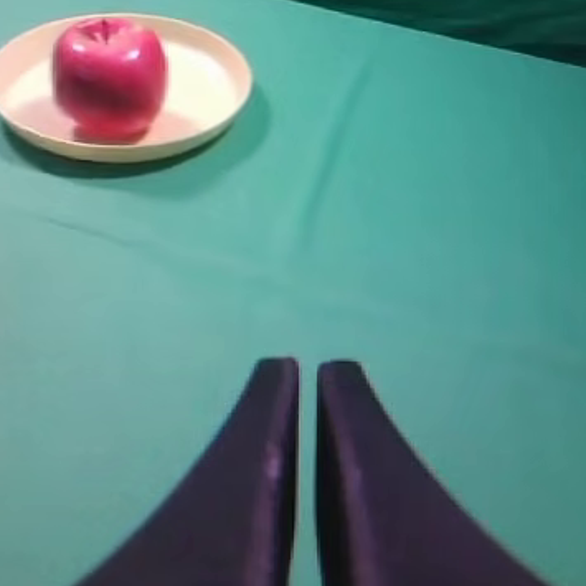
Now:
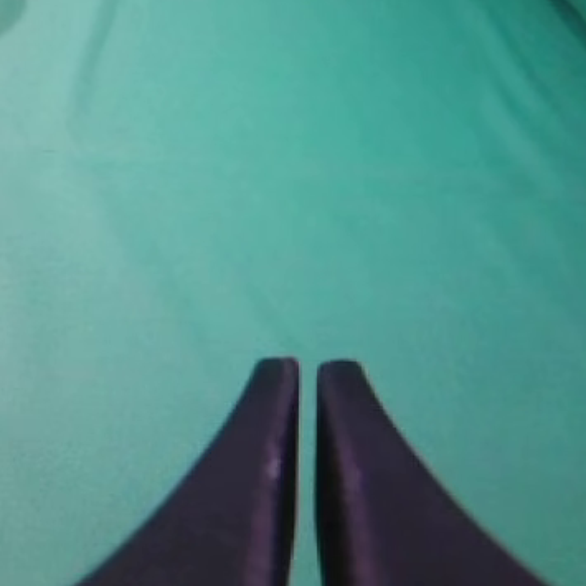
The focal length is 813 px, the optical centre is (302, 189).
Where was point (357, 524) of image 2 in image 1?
on the gripper
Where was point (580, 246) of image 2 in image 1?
out of view
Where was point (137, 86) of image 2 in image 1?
[353, 227]
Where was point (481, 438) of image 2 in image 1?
out of view
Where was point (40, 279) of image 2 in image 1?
hidden
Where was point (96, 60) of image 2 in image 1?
[322, 194]
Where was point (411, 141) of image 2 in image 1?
out of view
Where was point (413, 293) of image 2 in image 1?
[568, 493]
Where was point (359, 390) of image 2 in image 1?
on the gripper
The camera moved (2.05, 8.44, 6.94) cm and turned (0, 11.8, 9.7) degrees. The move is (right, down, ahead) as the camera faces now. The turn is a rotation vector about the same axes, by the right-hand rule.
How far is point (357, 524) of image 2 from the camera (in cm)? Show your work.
Match in image 1: it moves with the camera, so can't triangulate
Depth by eye ≈ 7.7 cm
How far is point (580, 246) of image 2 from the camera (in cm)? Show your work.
Match in image 1: out of view, so can't triangulate
Depth by eye ≈ 37.3 cm
